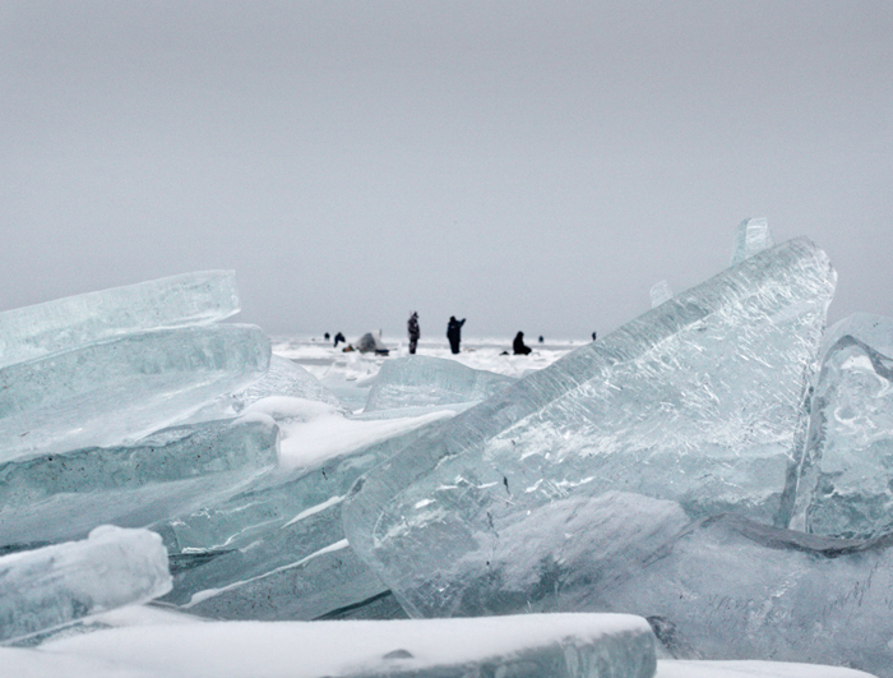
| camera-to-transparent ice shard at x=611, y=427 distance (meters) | 2.62 |
